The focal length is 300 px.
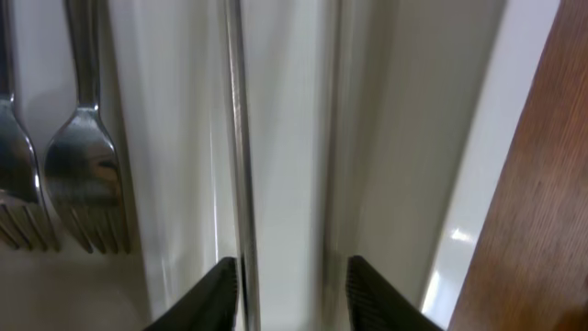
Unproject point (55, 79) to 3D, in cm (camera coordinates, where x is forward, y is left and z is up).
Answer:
(11.1, 9.0, 3.3)

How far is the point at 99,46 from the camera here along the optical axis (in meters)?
0.109

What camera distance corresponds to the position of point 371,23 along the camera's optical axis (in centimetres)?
12.0

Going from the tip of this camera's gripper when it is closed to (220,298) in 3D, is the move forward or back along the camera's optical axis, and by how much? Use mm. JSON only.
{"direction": "back", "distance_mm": 21}

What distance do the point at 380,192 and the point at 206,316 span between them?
0.105 metres

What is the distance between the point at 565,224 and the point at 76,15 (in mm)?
270

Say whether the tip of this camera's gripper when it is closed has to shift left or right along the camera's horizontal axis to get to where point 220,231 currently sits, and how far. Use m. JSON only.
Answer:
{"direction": "left", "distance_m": 0.034}

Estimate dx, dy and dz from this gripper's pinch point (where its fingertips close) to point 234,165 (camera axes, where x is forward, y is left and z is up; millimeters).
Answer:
(38, 26, 34)

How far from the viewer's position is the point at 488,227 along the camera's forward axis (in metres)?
0.173

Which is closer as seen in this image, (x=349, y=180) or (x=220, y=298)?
(x=220, y=298)

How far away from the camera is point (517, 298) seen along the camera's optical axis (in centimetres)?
20.0

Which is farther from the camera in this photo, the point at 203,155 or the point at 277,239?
the point at 277,239

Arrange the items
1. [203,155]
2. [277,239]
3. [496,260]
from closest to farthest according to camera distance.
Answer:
[203,155] → [277,239] → [496,260]

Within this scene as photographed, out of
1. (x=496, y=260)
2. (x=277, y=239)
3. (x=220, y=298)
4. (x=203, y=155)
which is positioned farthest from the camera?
(x=496, y=260)

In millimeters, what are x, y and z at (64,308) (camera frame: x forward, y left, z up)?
(151, 117, -72)

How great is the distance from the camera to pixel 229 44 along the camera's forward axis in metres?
0.115

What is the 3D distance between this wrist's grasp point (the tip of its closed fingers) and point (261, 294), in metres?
0.078

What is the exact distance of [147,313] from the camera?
0.158m

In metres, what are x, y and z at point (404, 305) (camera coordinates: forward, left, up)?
(0.063, -0.023, -0.029)

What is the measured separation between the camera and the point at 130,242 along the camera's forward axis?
0.140 m

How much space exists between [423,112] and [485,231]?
3.66 inches

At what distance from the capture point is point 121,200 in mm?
130

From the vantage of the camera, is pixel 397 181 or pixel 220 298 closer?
pixel 220 298

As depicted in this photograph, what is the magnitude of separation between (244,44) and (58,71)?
0.230 ft

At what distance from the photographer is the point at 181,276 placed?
0.150 meters

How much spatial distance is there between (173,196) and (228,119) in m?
0.043

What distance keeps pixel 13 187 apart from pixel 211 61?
9.4 cm
